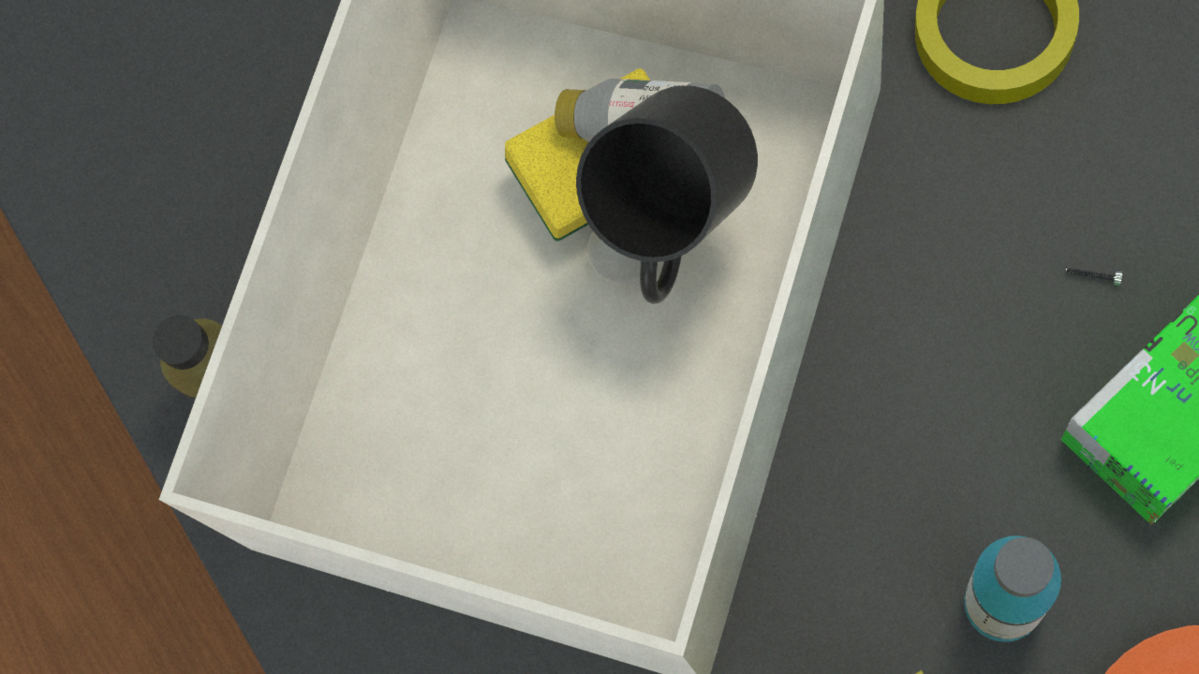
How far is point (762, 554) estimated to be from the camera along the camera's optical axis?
3.825ft

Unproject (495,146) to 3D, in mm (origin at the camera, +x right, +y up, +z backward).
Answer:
(-68, 126, -1258)

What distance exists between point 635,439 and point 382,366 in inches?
6.75

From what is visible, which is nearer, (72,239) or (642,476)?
(642,476)

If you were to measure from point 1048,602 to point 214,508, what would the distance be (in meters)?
0.456

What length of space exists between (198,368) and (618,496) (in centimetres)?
26.8

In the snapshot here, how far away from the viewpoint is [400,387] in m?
1.221

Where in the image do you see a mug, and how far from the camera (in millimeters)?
(666, 179), 1139 millimeters

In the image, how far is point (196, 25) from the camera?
1313 mm

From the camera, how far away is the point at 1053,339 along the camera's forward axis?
1179mm

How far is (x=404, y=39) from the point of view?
1.218 m

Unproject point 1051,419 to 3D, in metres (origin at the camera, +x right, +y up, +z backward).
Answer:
(0.276, -0.051, -1.166)

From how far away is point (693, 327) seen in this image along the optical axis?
1207 millimetres

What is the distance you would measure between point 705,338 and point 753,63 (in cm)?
18.7

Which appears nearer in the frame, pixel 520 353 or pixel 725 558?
pixel 725 558

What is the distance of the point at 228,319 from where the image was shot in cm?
106.8

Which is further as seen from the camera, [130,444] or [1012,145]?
[130,444]

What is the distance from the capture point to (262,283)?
1.093m
